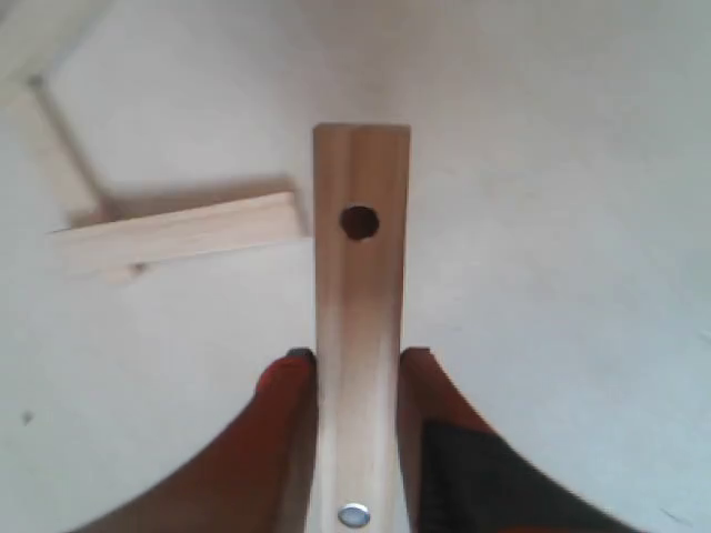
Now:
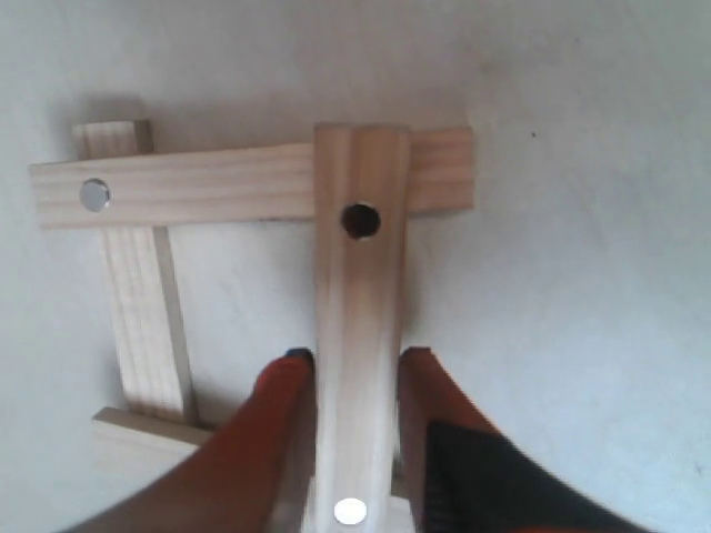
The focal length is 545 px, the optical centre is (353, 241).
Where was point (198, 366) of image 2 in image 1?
[116, 184]
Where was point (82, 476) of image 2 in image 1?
[57, 287]
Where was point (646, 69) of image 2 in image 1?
out of view
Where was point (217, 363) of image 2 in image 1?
[127, 179]
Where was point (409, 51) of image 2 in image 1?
out of view
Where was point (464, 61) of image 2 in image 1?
out of view
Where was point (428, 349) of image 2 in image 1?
on the gripper
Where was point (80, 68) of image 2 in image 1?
out of view
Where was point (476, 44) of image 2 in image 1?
out of view
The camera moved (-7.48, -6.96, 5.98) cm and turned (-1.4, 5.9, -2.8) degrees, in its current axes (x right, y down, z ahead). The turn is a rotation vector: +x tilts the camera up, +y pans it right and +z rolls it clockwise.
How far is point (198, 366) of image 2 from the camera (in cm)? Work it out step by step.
Match in image 1: (116, 184)
Lens distortion: small
Corrected for the turn = (116, 184) rotated by (1.4, -5.9, 2.8) degrees = (49, 154)
Parallax in y = 154 - 366 = -212 px
Pixels from centre = 154 - 241 = -87 px
Depth = (focal length * move down - pixels from centre * move ahead) / parallax = (545 * (-6.96) - (-87) * 5.98) / (-212) = (-3793.2 - (-520.26)) / (-212) = -3272.94 / (-212) = 15.4 cm
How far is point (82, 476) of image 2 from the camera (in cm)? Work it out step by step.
Match in image 1: (57, 287)
Lens distortion: small
Corrected for the turn = (57, 287) rotated by (1.4, -5.9, 2.8) degrees = (-21, 259)
Parallax in y = 259 - 476 = -217 px
Pixels from centre = 259 - 241 = 18 px
Depth = (focal length * move down - pixels from centre * move ahead) / parallax = (545 * (-6.96) - 18 * 5.98) / (-217) = (-3793.2 - 107.64) / (-217) = -3900.84 / (-217) = 18.0 cm
